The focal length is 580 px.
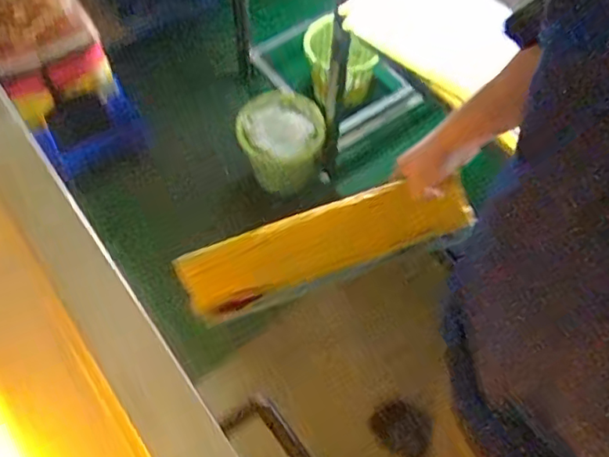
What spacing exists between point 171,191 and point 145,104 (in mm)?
323

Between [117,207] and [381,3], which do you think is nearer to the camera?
[381,3]

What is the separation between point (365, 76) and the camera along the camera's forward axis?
1.922 m

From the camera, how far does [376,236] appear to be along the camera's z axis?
2.588ft

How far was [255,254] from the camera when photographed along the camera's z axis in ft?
2.565

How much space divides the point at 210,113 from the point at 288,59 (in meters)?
0.373

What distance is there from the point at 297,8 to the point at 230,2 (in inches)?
12.06

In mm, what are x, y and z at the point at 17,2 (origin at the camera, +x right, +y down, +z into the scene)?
(-774, -609, 1558)

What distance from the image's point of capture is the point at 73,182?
5.876 feet

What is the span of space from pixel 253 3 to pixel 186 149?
1.799 ft

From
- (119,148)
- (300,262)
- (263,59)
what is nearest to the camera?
(300,262)

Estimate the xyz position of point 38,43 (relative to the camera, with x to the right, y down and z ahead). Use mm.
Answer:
(-675, -470, 1467)

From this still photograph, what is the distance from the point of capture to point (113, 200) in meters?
1.926

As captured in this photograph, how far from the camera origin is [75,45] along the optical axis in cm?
151.5

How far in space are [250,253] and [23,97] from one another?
105.5cm

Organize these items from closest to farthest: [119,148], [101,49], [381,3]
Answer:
[381,3] < [101,49] < [119,148]

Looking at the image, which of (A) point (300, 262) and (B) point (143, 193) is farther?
(B) point (143, 193)

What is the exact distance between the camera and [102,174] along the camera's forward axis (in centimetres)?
185.1

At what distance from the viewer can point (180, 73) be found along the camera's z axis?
6.257 feet

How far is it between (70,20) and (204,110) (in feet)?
1.856

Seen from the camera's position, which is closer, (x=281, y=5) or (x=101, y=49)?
(x=101, y=49)

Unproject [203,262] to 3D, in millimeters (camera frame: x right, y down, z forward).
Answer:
(-139, 47, 791)

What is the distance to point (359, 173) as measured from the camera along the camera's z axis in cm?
198.0
